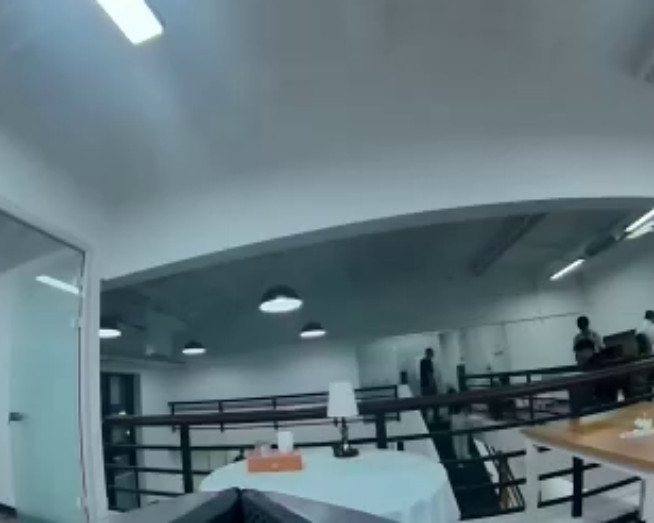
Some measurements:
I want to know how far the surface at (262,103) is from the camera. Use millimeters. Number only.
2687
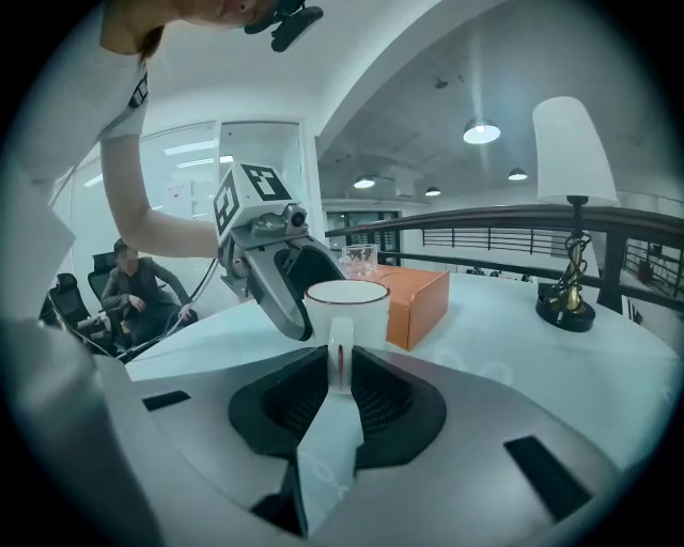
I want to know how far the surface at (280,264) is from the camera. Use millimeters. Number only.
151
